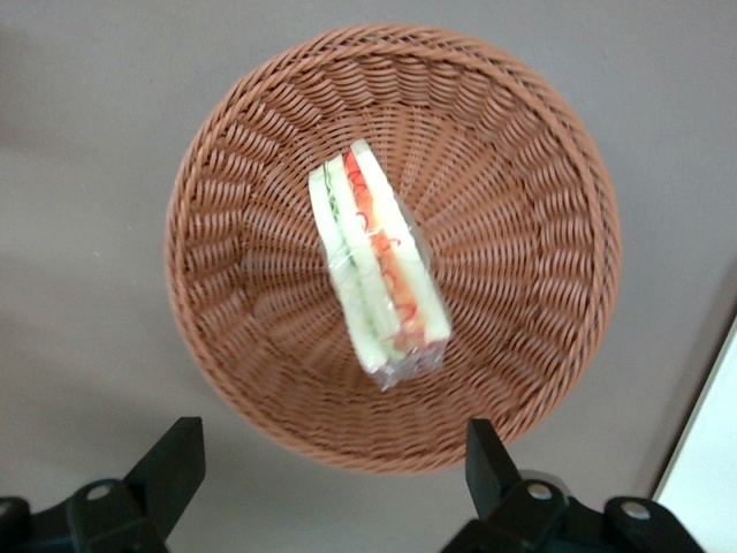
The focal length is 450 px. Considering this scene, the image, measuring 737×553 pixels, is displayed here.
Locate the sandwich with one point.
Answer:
[377,265]

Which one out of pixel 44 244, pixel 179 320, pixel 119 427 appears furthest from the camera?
pixel 119 427

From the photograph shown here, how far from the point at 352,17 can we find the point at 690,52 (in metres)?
0.23

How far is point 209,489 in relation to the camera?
0.39m

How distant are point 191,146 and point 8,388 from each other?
0.945ft

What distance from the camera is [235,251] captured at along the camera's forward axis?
0.33m

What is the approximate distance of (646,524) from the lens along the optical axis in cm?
9.1

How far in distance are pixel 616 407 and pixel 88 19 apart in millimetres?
493

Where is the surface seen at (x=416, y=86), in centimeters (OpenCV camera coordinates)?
(2.9, -12.6, 28.6)

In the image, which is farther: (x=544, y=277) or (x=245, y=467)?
(x=245, y=467)

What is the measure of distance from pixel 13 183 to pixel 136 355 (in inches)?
6.40

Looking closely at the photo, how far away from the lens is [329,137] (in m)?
0.31

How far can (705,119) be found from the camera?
1.011 ft

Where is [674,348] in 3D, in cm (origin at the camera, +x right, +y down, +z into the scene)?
(23.4, 5.1, 34.2)

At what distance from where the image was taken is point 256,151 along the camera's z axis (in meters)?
0.30

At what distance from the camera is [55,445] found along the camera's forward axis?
39.2 cm

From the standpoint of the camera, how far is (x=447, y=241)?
1.049ft

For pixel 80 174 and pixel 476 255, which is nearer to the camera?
pixel 476 255
